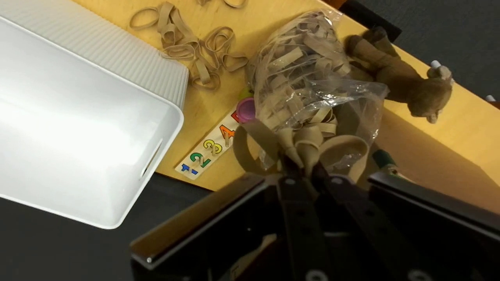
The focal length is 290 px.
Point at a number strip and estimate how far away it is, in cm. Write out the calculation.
Location: (211, 146)
Endpoints: (204, 137), (222, 154)
Size in pixels = √((222 − 204)² + (154 − 137)²) = 25 px
True size ≈ 5.4 cm
Distance from the camera = focal length × true size / size in pixels = 290 × 5.4 / 25 = 62.6 cm
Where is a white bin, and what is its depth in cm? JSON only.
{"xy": [128, 58], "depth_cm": 39.3}
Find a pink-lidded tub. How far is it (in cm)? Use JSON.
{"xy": [246, 109], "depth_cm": 49.7}
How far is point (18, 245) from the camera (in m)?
0.480
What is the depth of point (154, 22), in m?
0.455
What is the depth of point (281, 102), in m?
0.310
